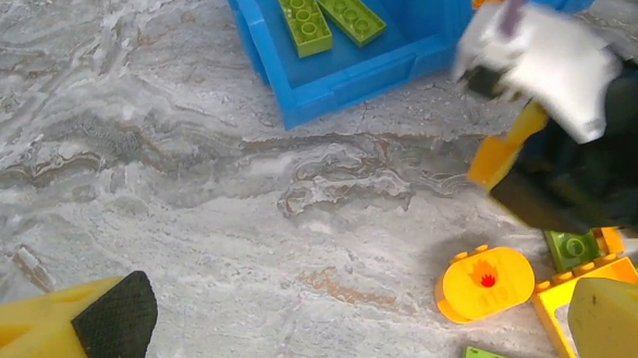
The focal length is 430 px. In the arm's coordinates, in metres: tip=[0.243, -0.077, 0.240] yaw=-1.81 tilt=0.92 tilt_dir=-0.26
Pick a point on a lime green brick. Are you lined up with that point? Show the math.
Lime green brick: pixel (572, 249)
Going straight down, the gripper lands at: (349, 342)
Error right in the picture ≈ 0.164 m
Error up in the picture ≈ 0.062 m
Picture right, in the arm's axes = (cos(yaw), sin(yaw)) = (cos(-1.81), sin(-1.81)) = (-0.237, -0.972)
Picture up, in the arm's axes = (-sin(yaw), cos(yaw)) = (0.972, -0.237)
Move = error right × picture right + error up × picture up = 0.164 × (-0.237, -0.972) + 0.062 × (0.972, -0.237) = (0.021, -0.174) m
New position = tip + move = (0.243, -0.077) + (0.021, -0.174) = (0.264, -0.251) m
Distance to move = √(0.021² + (-0.174)²) = 0.175 m
Lined up (within 0.02 m)? 0.175 ≥ 0.02, so no
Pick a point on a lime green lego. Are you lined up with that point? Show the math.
Lime green lego: pixel (344, 9)
Going straight down, the gripper lands at: (349, 342)
Error right in the picture ≈ -0.008 m
Error up in the picture ≈ 0.280 m
Picture right, in the arm's axes = (cos(yaw), sin(yaw)) = (cos(-1.81), sin(-1.81)) = (-0.237, -0.972)
Picture up, in the arm's axes = (-sin(yaw), cos(yaw)) = (0.972, -0.237)
Move = error right × picture right + error up × picture up = -0.008 × (-0.237, -0.972) + 0.280 × (0.972, -0.237) = (0.274, -0.059) m
New position = tip + move = (0.243, -0.077) + (0.274, -0.059) = (0.517, -0.136) m
Distance to move = √(0.274² + (-0.059)²) = 0.280 m
Lined up (within 0.02 m)? 0.280 ≥ 0.02, so no
